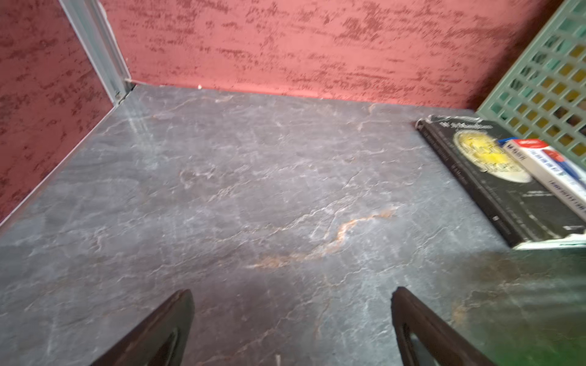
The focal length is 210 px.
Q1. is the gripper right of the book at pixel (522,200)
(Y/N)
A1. N

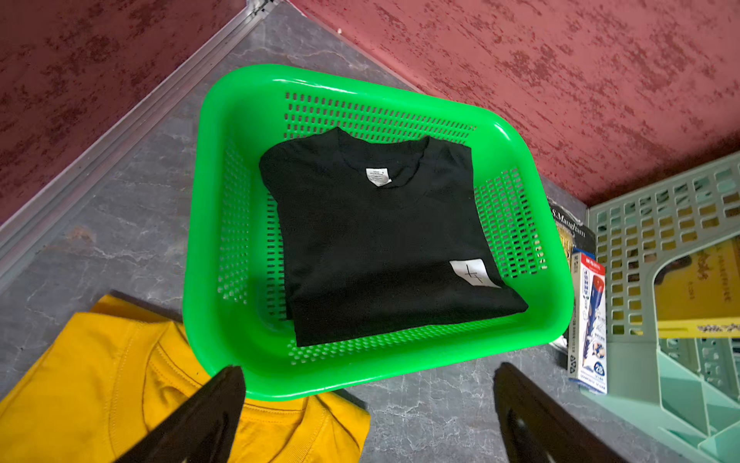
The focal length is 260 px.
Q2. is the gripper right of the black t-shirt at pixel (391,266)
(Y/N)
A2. N

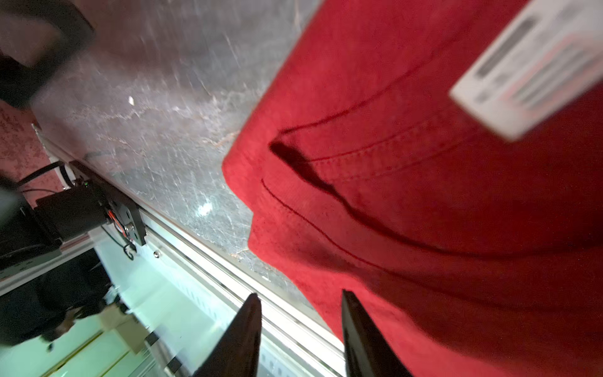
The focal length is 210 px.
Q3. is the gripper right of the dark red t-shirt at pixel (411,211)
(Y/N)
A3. N

